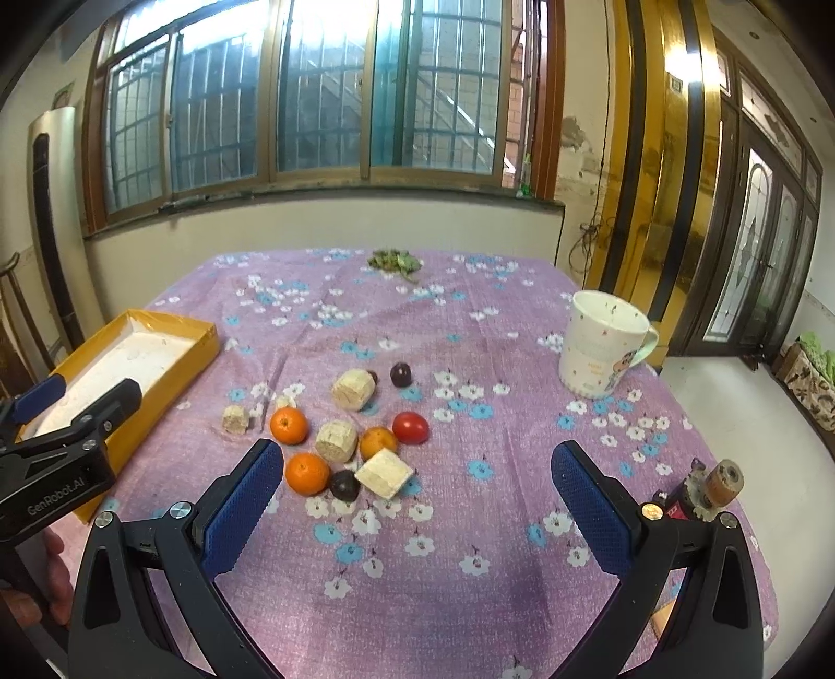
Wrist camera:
Which half of the frame is the better place to drop a tool that must not touch the white mug, left or right?
[1] left [2] right
[1]
If the image were rotated by four quarter turns, would the white mug sit on the left or right?
[1] left [2] right
[2]
